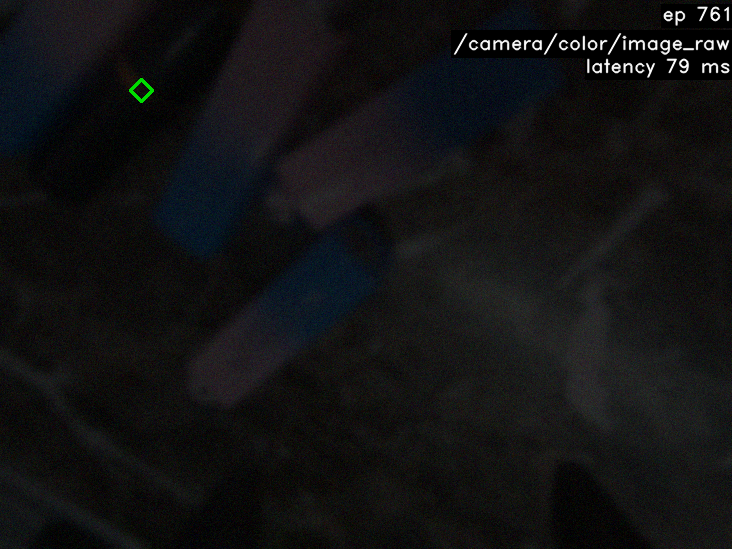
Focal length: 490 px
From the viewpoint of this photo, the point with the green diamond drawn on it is 12.4 cm away.
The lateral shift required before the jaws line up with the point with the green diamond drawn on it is 6.7 cm left.
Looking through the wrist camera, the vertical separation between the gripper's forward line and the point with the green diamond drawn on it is 5.7 cm up.
